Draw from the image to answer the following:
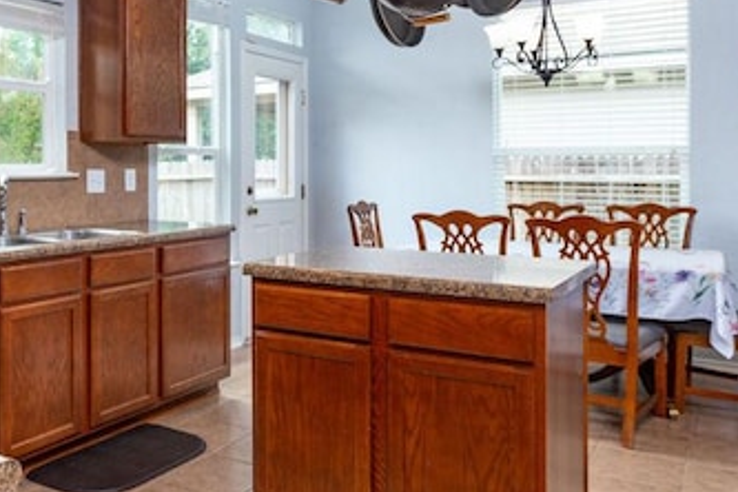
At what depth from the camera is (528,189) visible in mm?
5375

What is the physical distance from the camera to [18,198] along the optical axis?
349 cm

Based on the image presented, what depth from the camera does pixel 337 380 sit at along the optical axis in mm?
2316

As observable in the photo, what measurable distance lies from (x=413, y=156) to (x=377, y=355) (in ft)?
11.7

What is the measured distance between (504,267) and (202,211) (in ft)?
9.41

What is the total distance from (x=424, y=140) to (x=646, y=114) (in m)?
1.43

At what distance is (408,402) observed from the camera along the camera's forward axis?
222 centimetres

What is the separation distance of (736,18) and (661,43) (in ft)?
1.32

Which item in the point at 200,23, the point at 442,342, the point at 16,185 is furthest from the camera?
the point at 200,23

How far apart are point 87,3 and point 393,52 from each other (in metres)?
2.49

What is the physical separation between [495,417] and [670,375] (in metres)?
2.34

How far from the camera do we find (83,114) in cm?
379

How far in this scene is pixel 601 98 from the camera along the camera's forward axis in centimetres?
514

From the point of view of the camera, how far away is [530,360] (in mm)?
2072

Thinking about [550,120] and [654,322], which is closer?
[654,322]

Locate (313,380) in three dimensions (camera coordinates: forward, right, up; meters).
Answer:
(2.35, -0.17, -0.41)

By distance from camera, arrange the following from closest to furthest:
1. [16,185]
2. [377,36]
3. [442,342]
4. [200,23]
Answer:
[442,342]
[16,185]
[200,23]
[377,36]

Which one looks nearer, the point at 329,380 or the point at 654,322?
the point at 329,380

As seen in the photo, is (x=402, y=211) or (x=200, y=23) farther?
(x=402, y=211)

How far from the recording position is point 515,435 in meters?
2.10

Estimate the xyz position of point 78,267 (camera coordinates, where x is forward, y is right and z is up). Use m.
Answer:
(3.06, -1.20, -0.09)

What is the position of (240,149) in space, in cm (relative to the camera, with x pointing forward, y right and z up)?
(503, -86, 64)

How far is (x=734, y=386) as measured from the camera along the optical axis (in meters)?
4.52
